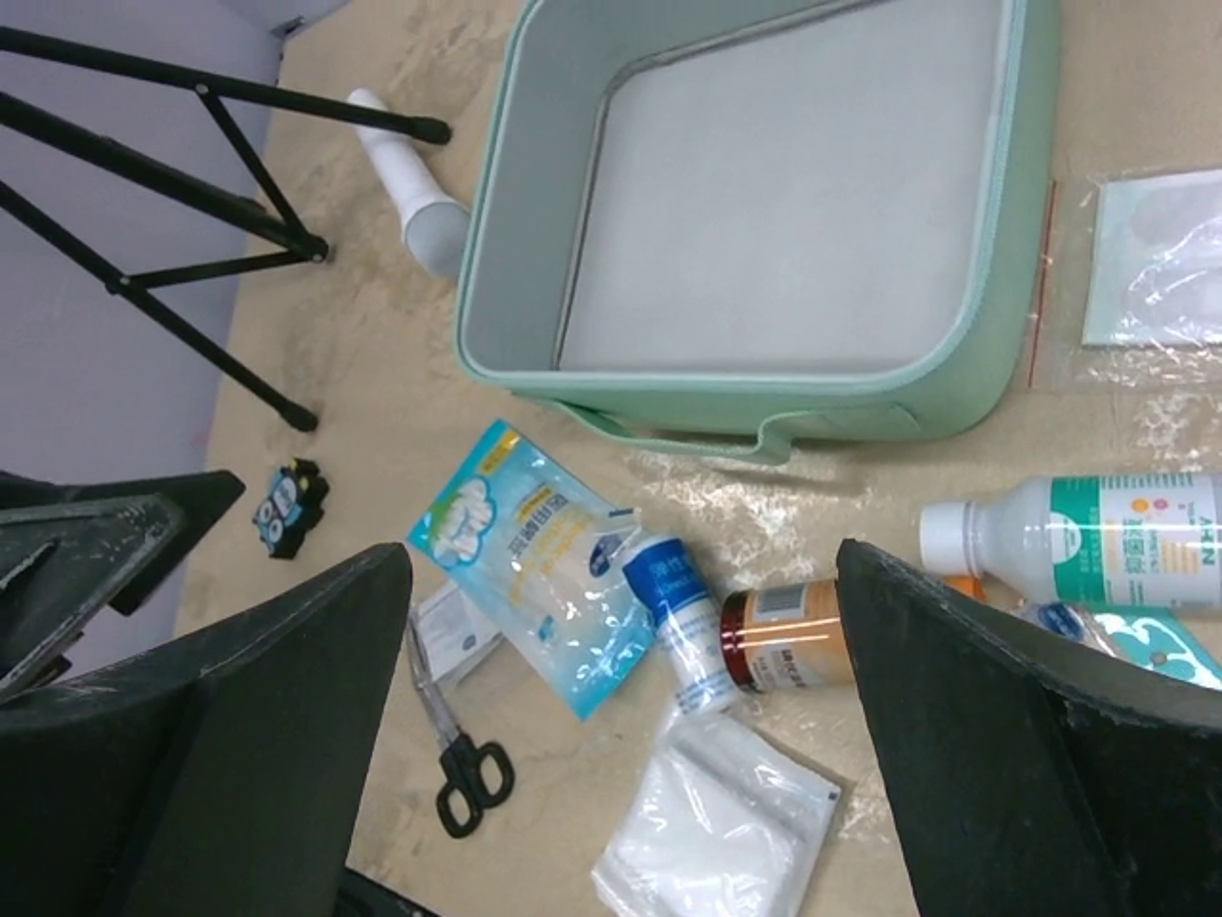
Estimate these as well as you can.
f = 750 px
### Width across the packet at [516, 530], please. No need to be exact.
The width of the packet at [516, 530] is 9 centimeters.

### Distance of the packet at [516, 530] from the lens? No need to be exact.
The camera sees the packet at [516, 530] at a depth of 42 centimeters.

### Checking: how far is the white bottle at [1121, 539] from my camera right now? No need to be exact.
In this image, the depth of the white bottle at [1121, 539] is roughly 23 centimeters.

